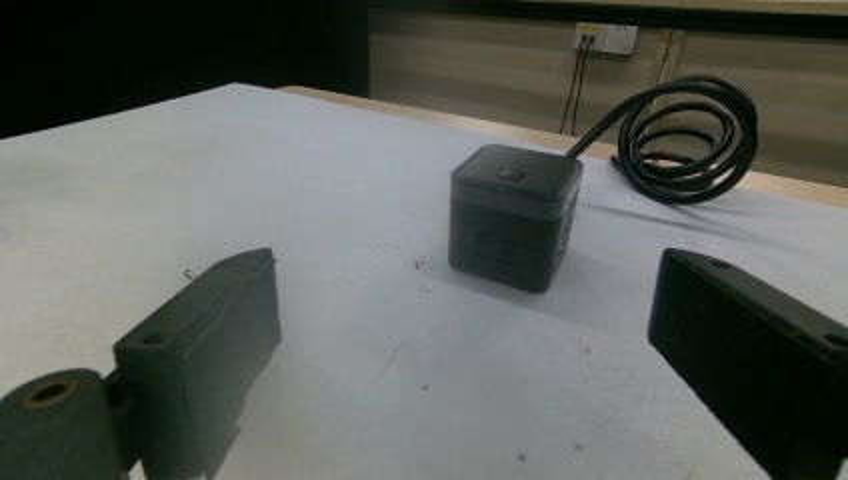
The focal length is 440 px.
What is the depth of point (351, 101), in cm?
62.6
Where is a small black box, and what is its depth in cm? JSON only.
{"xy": [513, 185], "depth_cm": 21.2}
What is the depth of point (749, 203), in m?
0.322
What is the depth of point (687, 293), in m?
0.078
